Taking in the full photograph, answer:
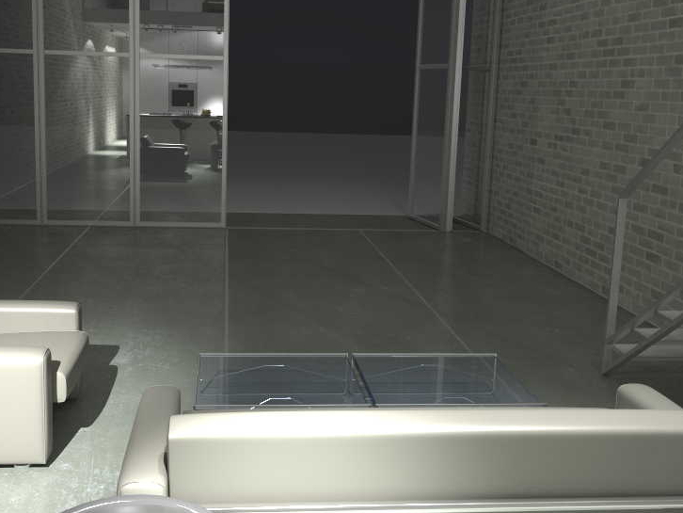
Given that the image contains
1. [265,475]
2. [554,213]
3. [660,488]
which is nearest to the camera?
[265,475]

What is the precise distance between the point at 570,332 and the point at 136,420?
4036 millimetres

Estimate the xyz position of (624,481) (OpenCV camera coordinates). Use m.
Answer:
(0.91, 0.73, 2.77)

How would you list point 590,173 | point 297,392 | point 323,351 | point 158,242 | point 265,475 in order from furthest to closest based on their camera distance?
point 158,242
point 590,173
point 323,351
point 297,392
point 265,475

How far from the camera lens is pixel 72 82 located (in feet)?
31.0

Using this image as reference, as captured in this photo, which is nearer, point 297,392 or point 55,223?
point 297,392

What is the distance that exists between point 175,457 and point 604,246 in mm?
5582

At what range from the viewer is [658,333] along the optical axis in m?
4.61

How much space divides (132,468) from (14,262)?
5750mm

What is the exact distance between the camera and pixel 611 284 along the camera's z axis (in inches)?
203

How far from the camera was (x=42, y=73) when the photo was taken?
9371 millimetres

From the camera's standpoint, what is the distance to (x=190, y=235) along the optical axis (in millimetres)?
9428

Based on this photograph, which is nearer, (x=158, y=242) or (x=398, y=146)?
(x=158, y=242)

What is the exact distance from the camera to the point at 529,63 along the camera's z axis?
9.10 metres

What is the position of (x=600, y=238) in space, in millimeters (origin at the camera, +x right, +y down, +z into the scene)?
(2256, -159, 7380)

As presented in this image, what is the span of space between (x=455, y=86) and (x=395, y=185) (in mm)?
5124

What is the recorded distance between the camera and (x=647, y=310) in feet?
15.5

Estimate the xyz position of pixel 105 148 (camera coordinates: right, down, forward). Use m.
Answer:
(-2.77, -1.27, 9.65)

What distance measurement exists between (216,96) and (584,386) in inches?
239

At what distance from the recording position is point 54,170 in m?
9.63

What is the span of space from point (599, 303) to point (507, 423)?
476 cm

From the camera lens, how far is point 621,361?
504 centimetres

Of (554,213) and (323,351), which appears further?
(554,213)
